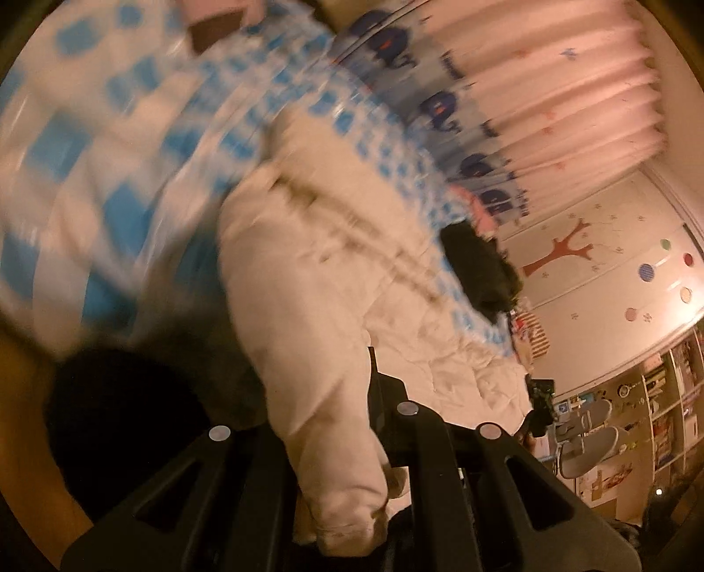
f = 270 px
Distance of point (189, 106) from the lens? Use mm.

281 millimeters.

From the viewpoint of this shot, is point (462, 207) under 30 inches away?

No.

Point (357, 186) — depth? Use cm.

42 centimeters.

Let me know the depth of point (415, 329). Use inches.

18 inches.

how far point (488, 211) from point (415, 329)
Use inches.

65 inches.

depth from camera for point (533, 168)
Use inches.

53 inches.

